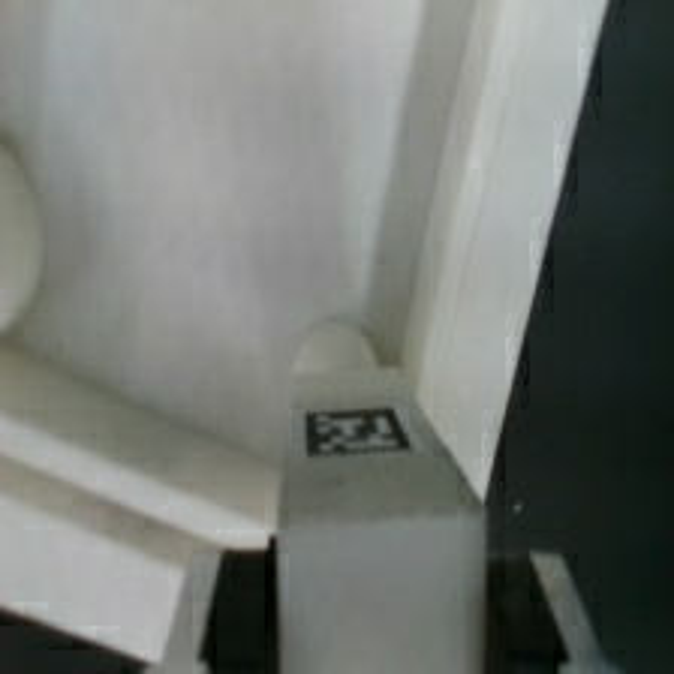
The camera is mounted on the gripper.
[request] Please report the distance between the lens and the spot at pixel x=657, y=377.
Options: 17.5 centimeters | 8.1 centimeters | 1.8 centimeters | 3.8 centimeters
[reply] 17.5 centimeters
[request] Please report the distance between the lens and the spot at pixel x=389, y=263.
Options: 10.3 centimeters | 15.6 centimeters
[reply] 15.6 centimeters
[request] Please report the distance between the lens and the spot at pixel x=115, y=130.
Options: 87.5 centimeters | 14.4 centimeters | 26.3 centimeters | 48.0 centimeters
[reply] 14.4 centimeters
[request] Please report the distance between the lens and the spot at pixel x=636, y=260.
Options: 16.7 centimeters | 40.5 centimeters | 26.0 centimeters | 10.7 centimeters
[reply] 16.7 centimeters
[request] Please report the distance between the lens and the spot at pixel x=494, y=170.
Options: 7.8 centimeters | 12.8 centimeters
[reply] 12.8 centimeters
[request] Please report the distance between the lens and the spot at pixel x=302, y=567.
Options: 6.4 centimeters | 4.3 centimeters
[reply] 6.4 centimeters
